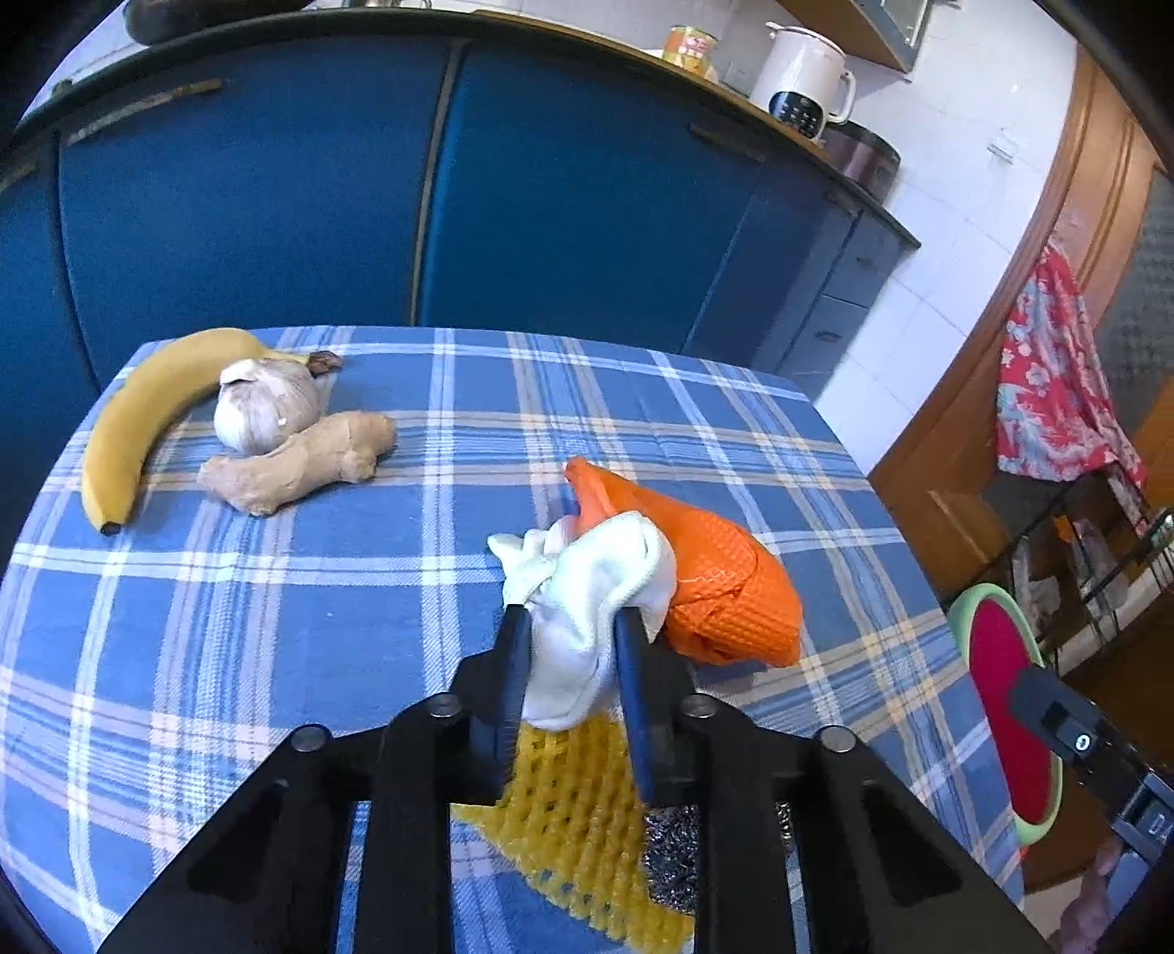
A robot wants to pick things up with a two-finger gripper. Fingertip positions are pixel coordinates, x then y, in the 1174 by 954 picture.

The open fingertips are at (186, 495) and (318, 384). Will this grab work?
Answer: Yes

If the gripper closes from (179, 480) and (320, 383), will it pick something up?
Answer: Yes

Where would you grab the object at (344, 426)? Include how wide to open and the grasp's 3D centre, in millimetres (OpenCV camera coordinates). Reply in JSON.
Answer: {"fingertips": [[199, 456], [343, 407]], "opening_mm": 77, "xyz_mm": [-141, -33, 172]}

